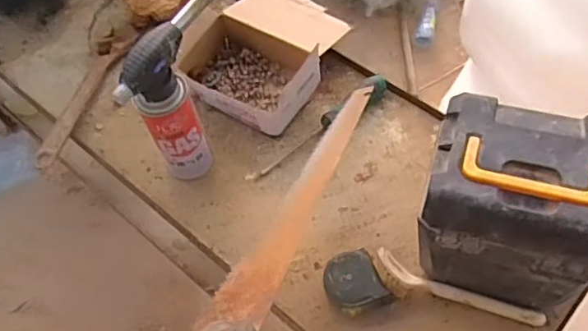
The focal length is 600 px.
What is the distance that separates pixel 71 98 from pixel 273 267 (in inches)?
20.04

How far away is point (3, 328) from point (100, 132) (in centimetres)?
89.7

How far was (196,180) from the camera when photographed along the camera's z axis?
0.834m

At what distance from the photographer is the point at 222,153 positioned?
33.67 inches

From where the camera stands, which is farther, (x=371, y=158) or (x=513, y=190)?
(x=371, y=158)

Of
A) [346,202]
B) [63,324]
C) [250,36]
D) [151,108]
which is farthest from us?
[63,324]

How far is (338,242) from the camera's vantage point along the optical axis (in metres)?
0.771

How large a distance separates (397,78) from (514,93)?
1054 mm

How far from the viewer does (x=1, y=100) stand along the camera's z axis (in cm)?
143.8

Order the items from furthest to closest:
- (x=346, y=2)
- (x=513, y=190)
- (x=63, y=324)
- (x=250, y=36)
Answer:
(x=346, y=2)
(x=63, y=324)
(x=250, y=36)
(x=513, y=190)

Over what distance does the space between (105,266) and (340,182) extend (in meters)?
0.985

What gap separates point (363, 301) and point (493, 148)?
0.245 meters

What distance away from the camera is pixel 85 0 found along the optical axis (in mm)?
1047

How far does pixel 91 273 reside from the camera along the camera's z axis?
1581 millimetres

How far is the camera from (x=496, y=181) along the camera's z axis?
538 millimetres

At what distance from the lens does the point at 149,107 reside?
2.329 feet

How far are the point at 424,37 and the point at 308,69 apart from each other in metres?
1.187

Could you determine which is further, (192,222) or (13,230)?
(13,230)

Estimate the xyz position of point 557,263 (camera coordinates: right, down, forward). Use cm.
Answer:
(24.2, 9.0, 55.5)

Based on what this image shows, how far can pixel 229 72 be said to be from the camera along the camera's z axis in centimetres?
90.7

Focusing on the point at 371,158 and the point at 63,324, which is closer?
the point at 371,158

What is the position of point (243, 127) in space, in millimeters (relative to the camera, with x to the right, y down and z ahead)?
(-74, -55, 870)

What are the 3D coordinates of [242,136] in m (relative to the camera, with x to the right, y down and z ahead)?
(-0.074, -0.041, 0.865)
